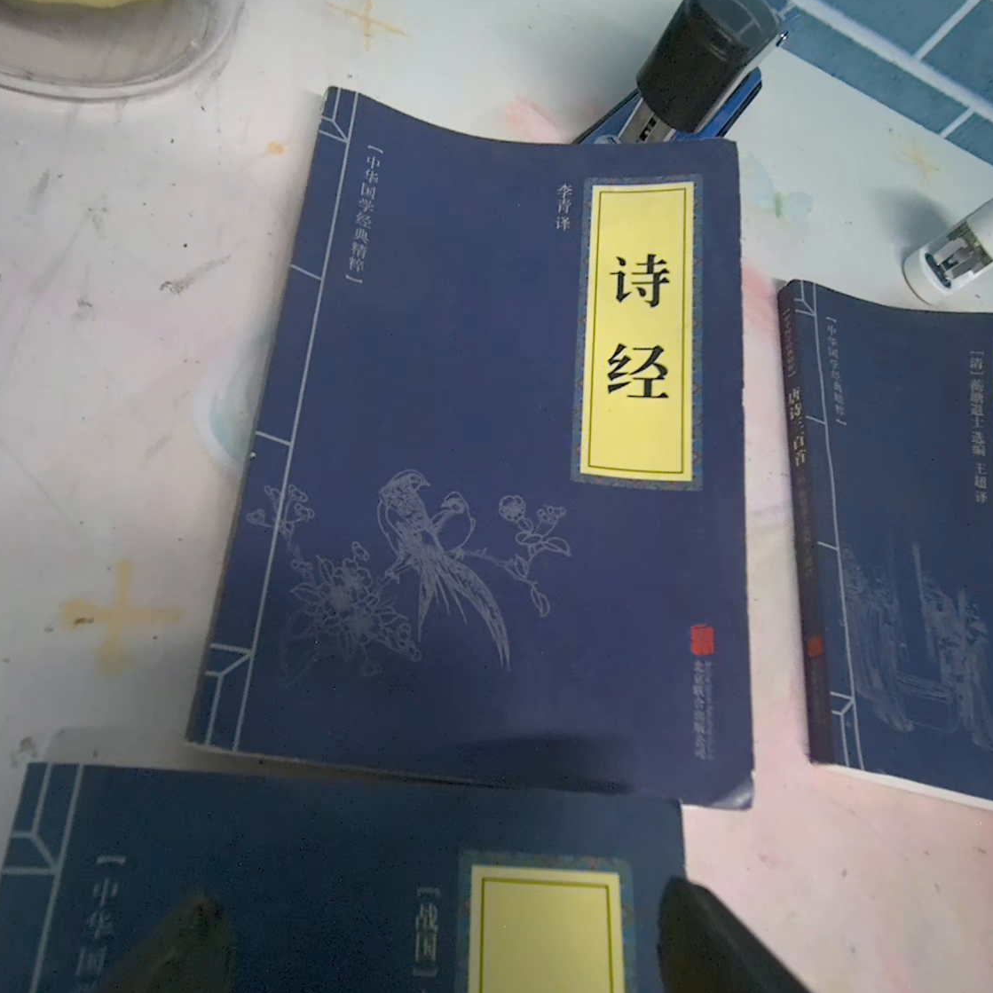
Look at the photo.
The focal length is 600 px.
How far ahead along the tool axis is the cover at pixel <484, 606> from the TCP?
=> about 6.5 centimetres
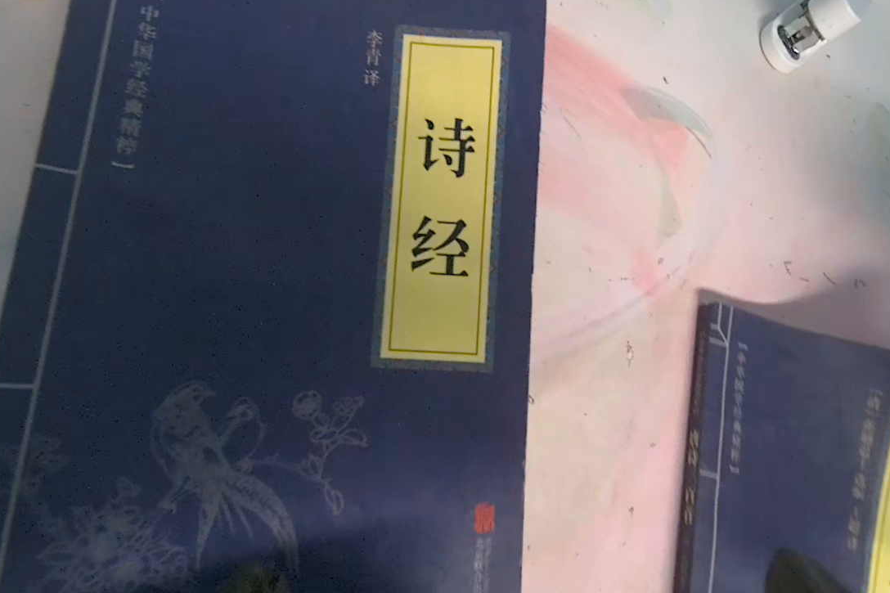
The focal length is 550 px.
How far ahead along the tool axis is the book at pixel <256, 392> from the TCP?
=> about 5.0 centimetres
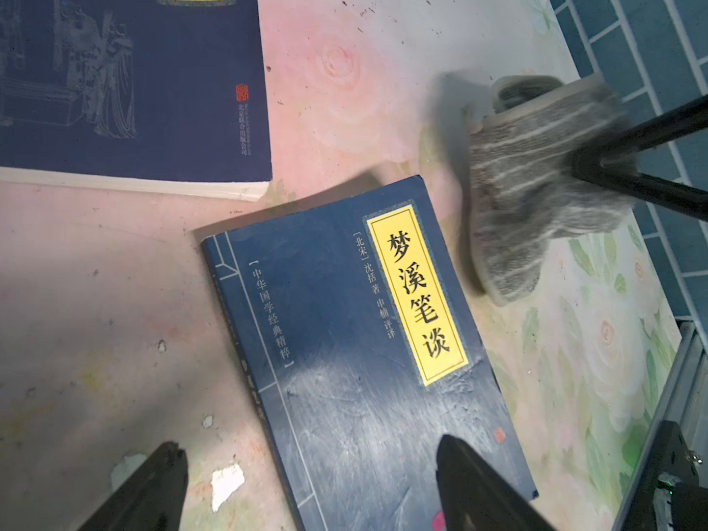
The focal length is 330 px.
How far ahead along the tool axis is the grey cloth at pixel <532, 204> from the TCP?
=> about 14.0 centimetres
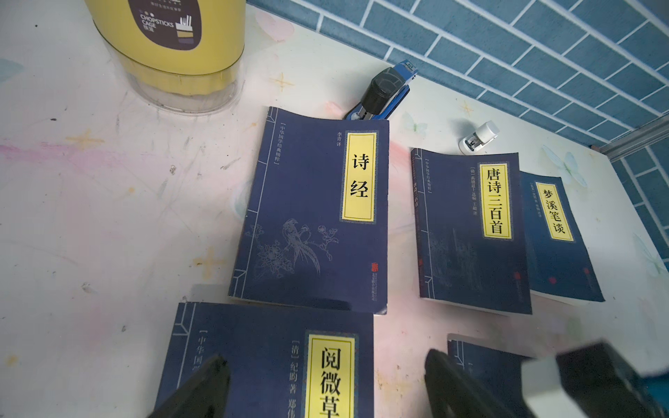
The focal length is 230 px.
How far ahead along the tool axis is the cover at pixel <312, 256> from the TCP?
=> about 10.6 centimetres
